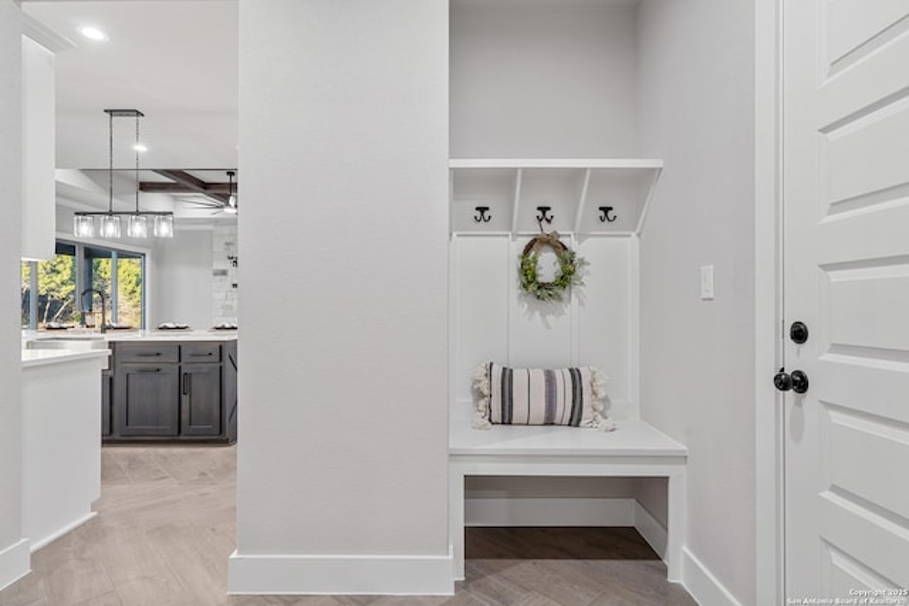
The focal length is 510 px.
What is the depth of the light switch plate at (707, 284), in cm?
187.2
